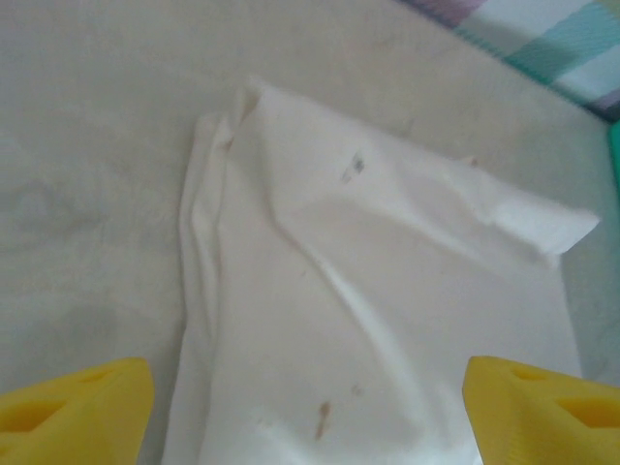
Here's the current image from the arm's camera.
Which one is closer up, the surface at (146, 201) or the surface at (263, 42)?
Checking the surface at (146, 201) against the surface at (263, 42), the one with less depth is the surface at (146, 201).

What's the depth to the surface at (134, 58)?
Along the camera's viewing axis, the surface at (134, 58) is 204 millimeters out.

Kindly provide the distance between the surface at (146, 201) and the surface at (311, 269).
distance from the surface at (146, 201) to the surface at (311, 269) is roughly 92 millimeters

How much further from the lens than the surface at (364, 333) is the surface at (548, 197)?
Depth-wise, the surface at (548, 197) exceeds the surface at (364, 333) by 188 millimeters.

